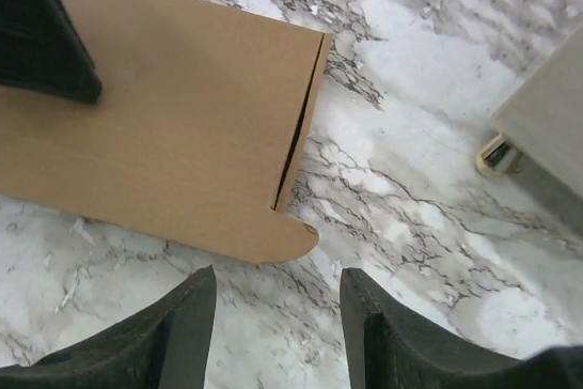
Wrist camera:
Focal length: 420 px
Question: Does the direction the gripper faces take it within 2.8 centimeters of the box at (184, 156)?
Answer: no

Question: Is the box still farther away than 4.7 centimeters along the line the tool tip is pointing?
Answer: yes

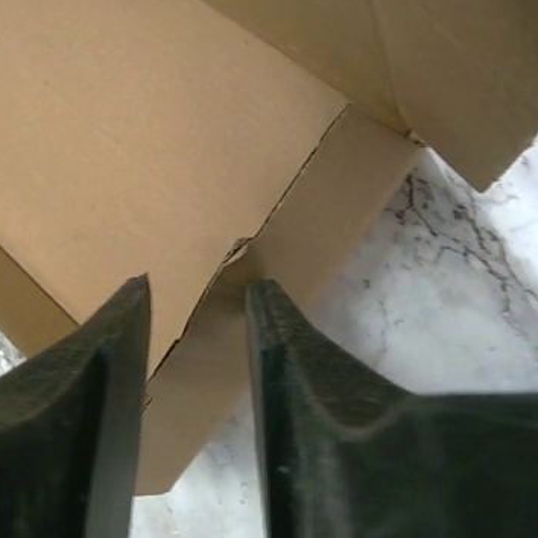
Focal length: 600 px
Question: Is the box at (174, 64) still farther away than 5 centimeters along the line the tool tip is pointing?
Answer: yes

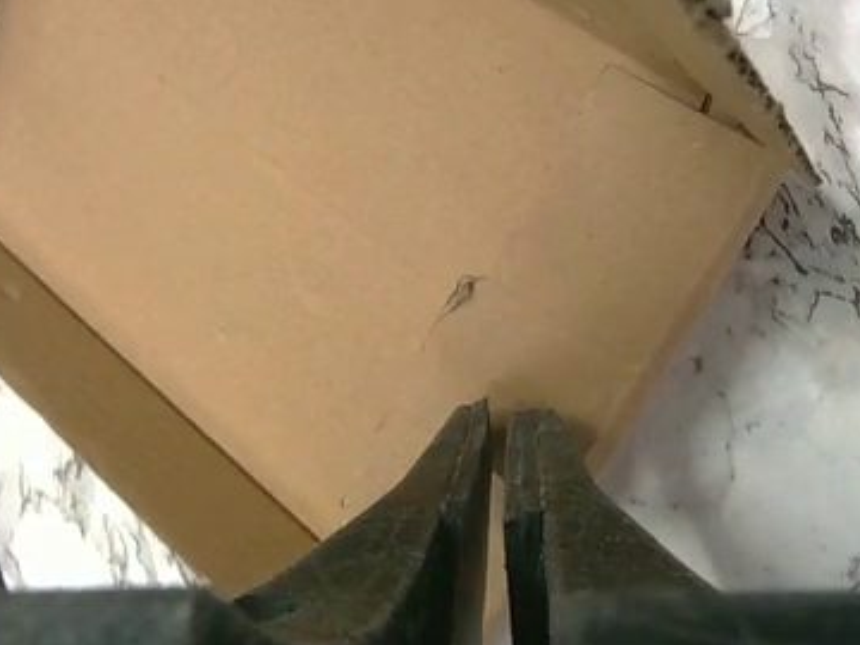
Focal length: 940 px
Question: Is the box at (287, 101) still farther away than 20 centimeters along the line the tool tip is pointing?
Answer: no

